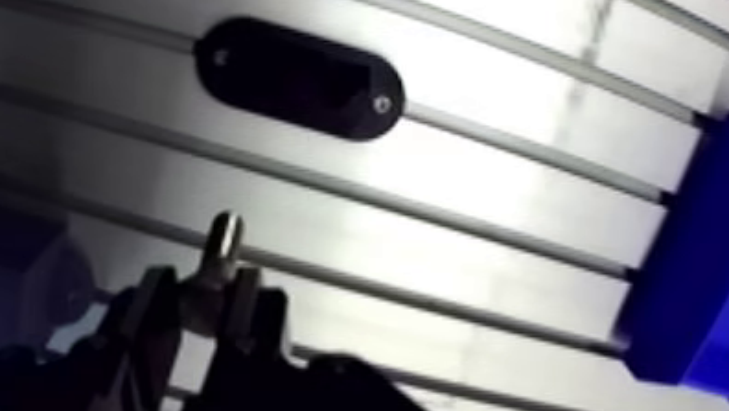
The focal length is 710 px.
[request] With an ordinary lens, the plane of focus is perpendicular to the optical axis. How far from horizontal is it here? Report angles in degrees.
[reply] About 18°.
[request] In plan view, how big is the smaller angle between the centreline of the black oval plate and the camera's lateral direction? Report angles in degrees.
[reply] About 19°.
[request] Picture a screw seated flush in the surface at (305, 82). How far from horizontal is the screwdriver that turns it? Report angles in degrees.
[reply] About 81°.
